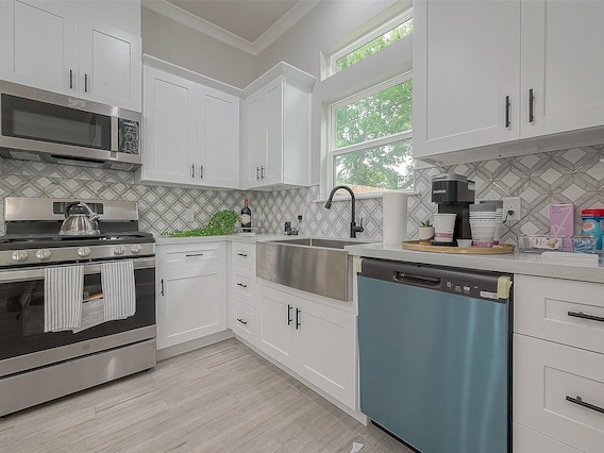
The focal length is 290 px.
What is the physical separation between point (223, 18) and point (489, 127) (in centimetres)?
302

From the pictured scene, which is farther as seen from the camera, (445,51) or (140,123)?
(140,123)

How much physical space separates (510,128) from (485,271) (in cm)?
67

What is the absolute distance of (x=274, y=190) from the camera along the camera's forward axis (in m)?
3.24

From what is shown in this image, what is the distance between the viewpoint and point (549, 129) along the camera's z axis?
1136mm

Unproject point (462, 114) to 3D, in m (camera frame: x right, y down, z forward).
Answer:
(0.79, -0.55, 1.40)

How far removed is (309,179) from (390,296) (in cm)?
168

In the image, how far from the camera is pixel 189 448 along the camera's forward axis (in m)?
1.45

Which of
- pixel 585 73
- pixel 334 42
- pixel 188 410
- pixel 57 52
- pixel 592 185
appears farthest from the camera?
pixel 334 42

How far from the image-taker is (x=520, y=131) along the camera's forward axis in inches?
47.7

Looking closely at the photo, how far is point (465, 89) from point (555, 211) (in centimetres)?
72

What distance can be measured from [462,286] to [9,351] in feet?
7.97

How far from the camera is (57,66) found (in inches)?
81.7

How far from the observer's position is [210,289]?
262 cm

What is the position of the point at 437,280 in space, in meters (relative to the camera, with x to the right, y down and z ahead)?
(0.56, 0.22, 1.17)

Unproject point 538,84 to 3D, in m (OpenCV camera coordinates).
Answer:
(0.97, -0.58, 1.15)

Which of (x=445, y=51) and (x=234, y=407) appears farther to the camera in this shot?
(x=234, y=407)

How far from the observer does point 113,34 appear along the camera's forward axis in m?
2.28

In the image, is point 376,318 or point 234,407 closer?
point 376,318

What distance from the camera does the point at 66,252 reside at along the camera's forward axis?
187 centimetres

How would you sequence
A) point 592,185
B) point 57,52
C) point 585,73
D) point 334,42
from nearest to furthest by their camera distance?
point 585,73
point 592,185
point 57,52
point 334,42

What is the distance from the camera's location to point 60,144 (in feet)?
6.80

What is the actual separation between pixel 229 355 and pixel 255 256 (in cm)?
89
